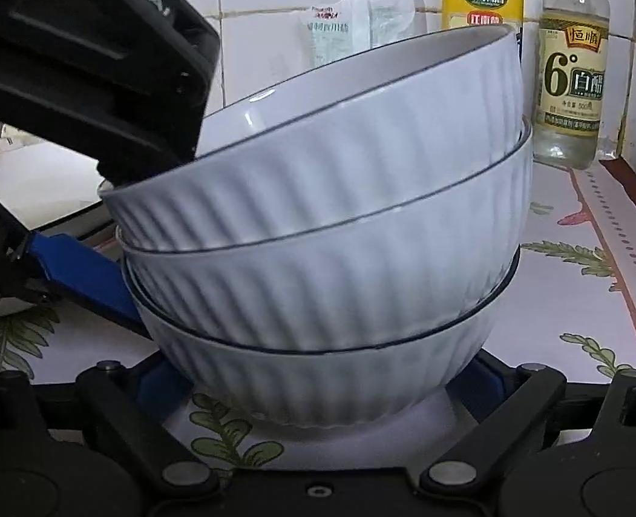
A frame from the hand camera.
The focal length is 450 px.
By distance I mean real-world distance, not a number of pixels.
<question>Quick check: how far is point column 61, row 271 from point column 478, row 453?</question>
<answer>4.7 in</answer>
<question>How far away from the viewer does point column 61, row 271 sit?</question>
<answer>4.7 in</answer>
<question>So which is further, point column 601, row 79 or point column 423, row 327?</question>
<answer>Point column 601, row 79</answer>
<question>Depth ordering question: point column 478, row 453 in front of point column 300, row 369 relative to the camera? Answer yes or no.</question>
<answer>Yes</answer>
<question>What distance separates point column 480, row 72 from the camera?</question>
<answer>2.7 in</answer>
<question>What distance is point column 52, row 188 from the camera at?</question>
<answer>11.5 in</answer>
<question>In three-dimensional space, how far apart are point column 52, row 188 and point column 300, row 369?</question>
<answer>11.6 in</answer>
